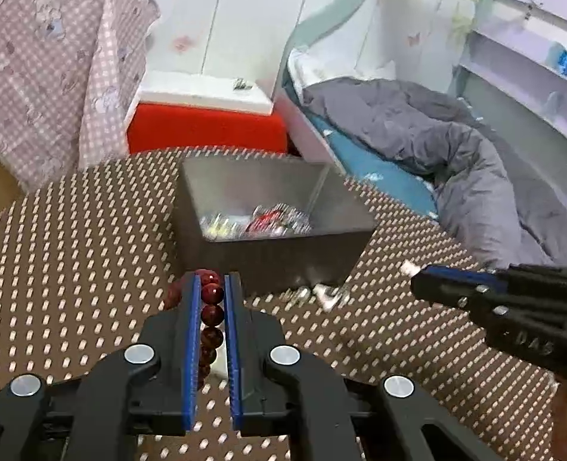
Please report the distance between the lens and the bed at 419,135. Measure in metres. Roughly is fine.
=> About 1.22 m.
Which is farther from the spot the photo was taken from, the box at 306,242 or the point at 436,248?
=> The point at 436,248.
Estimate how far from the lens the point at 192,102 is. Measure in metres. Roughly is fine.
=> About 1.36 m.
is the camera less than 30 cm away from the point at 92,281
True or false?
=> True.
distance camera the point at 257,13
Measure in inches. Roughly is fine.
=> About 57 in.
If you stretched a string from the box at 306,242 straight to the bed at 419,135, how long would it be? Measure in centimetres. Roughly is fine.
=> About 113 cm.
